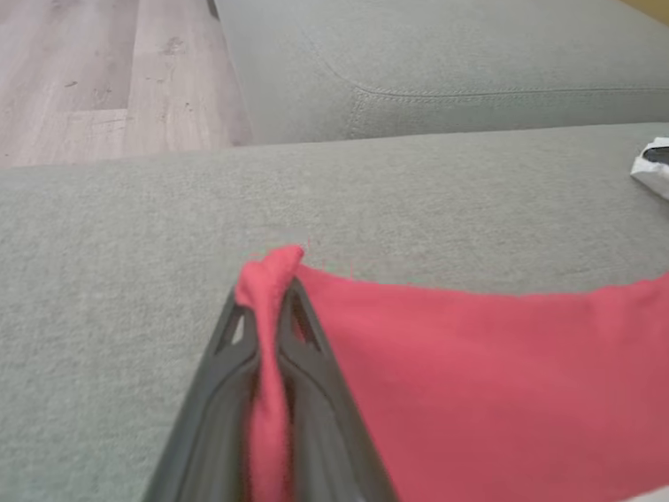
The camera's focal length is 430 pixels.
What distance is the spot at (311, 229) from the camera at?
about 0.211 metres
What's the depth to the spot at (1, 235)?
about 0.185 metres
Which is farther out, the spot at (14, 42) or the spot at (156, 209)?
the spot at (14, 42)
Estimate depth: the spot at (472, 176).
about 0.269 metres
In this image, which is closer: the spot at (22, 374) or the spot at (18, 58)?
the spot at (22, 374)
